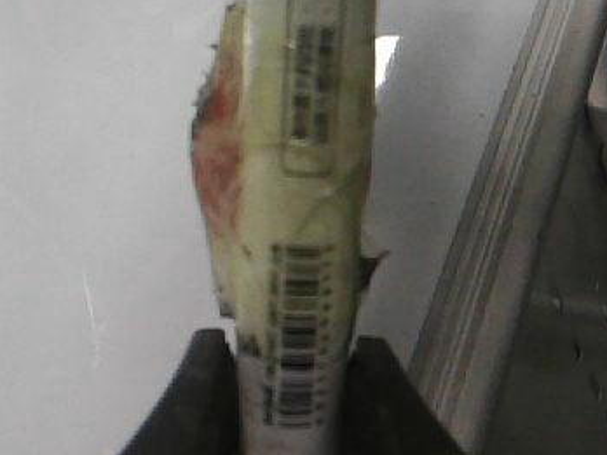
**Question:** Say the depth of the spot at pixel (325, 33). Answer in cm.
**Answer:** 7.5 centimetres.

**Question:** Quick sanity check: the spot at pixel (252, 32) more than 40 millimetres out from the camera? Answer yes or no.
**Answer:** Yes.

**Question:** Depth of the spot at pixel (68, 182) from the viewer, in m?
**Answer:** 0.189 metres.

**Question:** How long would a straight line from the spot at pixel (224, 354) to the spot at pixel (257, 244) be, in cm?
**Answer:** 2.7 centimetres.

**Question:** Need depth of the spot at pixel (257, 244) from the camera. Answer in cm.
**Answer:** 8.3 centimetres.

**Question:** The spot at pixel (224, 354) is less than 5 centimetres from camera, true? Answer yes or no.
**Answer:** No.

